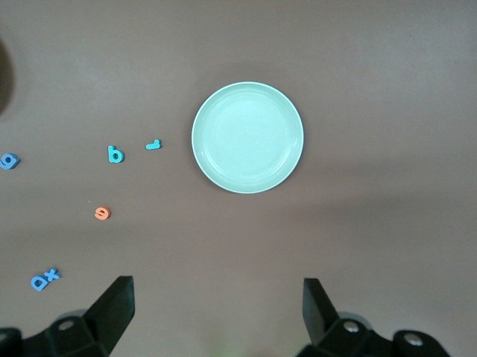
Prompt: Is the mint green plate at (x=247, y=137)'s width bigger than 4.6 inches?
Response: Yes

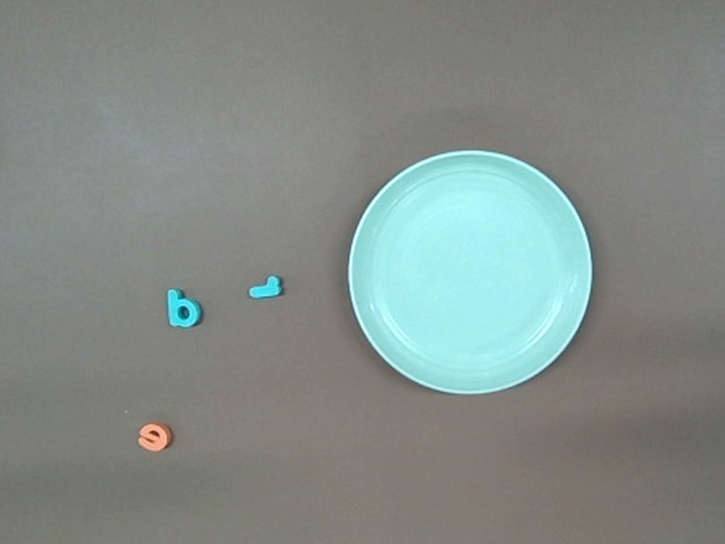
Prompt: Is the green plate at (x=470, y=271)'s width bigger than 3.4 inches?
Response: Yes

